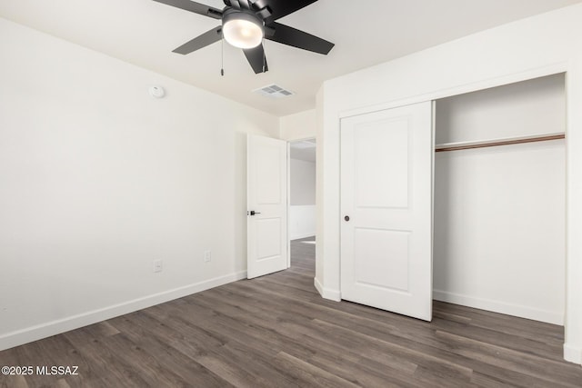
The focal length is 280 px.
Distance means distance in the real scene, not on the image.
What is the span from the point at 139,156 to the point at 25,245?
49.1 inches

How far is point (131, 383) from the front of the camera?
5.87 ft

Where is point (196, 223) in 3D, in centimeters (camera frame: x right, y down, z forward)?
(-123, 38, 359)

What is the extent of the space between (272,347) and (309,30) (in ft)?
8.75

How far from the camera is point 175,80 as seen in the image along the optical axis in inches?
133

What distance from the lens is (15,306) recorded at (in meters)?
2.25

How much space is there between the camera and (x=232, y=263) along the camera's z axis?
4016 mm

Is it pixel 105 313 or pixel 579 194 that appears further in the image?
pixel 105 313

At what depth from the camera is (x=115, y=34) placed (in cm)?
245

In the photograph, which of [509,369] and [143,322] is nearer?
[509,369]

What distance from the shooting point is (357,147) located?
10.3 ft

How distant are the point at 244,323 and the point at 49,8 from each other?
305cm

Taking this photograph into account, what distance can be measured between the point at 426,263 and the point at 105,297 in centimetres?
321

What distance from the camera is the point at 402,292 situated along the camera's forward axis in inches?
111

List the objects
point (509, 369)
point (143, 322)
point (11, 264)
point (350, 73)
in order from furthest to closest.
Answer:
point (350, 73)
point (143, 322)
point (11, 264)
point (509, 369)

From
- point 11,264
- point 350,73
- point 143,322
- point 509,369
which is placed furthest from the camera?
point 350,73

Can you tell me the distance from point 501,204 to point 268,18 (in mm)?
2861

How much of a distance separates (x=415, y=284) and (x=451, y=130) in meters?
1.80

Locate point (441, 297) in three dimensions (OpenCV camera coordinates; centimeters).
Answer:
(175, 120, 320)

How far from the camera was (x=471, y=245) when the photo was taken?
3023mm

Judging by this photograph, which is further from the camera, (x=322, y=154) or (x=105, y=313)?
(x=322, y=154)

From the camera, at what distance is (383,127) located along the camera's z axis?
296 centimetres

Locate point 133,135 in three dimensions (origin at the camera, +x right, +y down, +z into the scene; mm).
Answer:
(-1714, -632, 2992)
